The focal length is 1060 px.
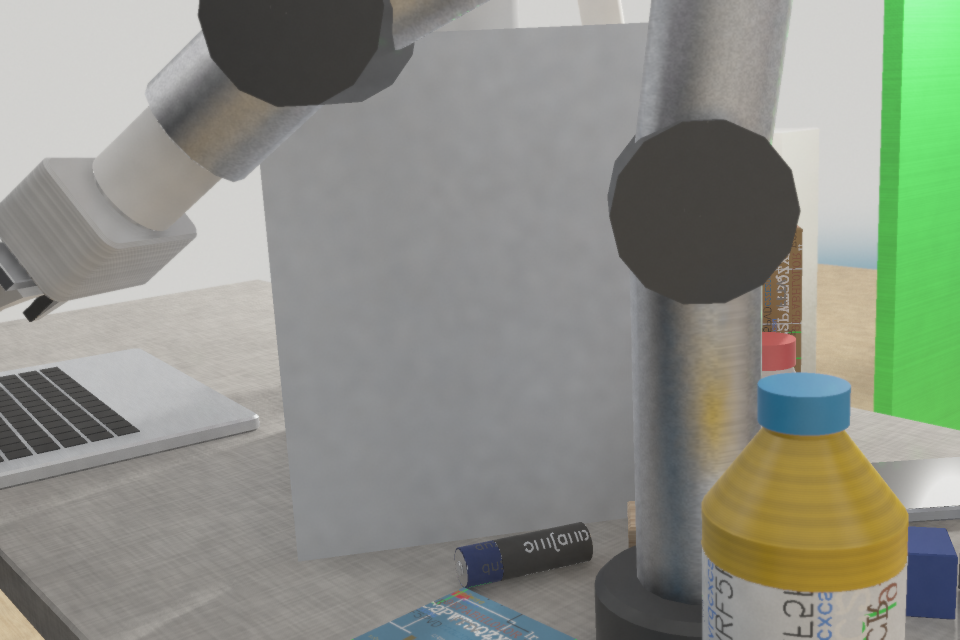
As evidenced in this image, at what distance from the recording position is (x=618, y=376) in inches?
23.51

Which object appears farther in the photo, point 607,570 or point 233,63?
point 607,570

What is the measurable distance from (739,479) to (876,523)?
45mm

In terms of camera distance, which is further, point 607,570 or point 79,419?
point 79,419

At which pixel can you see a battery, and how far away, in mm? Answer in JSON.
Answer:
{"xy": [523, 554], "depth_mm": 540}

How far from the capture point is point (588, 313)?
0.586 metres

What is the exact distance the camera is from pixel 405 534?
0.591m

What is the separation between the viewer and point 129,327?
4.043ft

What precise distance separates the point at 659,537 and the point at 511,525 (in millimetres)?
174

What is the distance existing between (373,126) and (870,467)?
0.998 feet

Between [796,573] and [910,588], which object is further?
[910,588]

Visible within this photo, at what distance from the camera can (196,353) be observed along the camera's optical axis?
1.084 m

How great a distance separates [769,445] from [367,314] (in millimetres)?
265

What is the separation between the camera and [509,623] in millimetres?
378

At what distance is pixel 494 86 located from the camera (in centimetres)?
55.1

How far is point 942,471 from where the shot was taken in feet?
2.094

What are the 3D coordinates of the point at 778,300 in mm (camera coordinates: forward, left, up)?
(569, -161, 11)

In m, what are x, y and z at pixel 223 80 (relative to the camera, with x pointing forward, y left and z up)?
(0.405, 0.098, 0.092)
